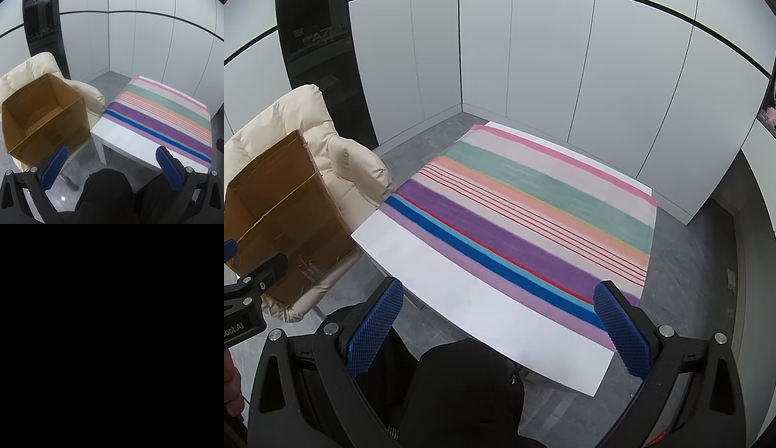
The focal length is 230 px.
**Question:** Who is nearer to the camera, the point at (459, 204) or the point at (506, 330)?
[A] the point at (459, 204) [B] the point at (506, 330)
**Answer:** B

**Question:** From the camera, how far is the point at (431, 24)?
[A] 0.657 meters [B] 0.980 meters
**Answer:** B

**Question:** How distant is the point at (385, 104) from the point at (629, 347)?
[A] 0.798 meters [B] 1.520 meters
**Answer:** B

**Question:** For the point at (604, 41) and the point at (629, 347), how much farther from the camera is the first?
[A] 0.321 meters [B] 0.687 meters
**Answer:** B

